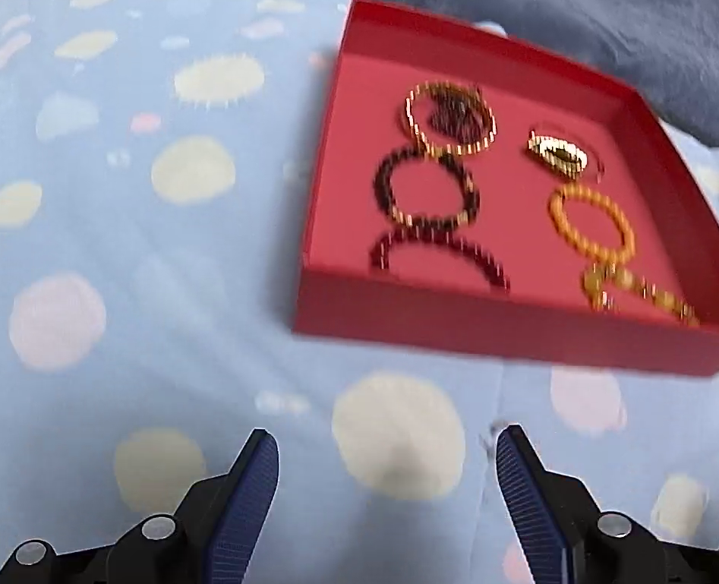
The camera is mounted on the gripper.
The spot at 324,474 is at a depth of 15.7 cm.
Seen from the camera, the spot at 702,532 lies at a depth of 16.2 cm.
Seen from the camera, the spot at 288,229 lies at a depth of 21.6 cm.
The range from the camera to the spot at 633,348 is 18.5 cm.
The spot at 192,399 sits 16.3 cm from the camera.
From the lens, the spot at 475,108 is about 29.0 cm away.
